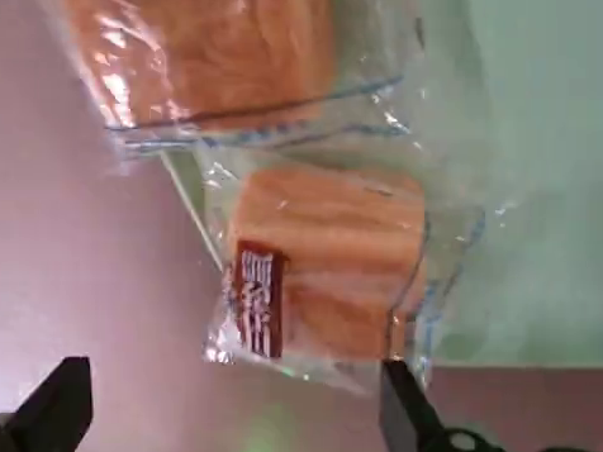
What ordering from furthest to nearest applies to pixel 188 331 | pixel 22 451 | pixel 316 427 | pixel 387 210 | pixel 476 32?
1. pixel 316 427
2. pixel 188 331
3. pixel 387 210
4. pixel 476 32
5. pixel 22 451

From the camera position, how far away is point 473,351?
0.258 m

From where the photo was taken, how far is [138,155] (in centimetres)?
22.6

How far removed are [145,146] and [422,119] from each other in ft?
0.341

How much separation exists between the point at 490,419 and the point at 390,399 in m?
0.187

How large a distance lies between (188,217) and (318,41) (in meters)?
0.128

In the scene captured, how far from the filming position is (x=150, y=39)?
139mm

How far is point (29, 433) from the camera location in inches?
4.10

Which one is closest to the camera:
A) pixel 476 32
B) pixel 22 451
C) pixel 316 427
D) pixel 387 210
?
pixel 22 451

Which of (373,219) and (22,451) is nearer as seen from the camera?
(22,451)

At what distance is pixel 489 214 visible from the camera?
209 millimetres

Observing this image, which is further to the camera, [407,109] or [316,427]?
[316,427]

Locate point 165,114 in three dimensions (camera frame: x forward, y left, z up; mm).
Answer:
(154, 44, 36)

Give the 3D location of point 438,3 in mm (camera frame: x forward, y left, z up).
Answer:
(163, -45, 74)

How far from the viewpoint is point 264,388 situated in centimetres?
31.8

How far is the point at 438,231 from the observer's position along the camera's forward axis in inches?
8.60

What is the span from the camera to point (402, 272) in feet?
0.602

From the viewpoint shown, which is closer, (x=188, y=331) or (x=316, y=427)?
(x=188, y=331)

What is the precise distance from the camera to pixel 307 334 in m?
0.209

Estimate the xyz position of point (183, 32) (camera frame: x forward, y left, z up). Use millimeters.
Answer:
(136, 34, 55)

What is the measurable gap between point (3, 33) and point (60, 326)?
0.203 metres

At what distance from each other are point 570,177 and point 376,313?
89 mm

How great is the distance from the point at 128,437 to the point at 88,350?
11.3 centimetres
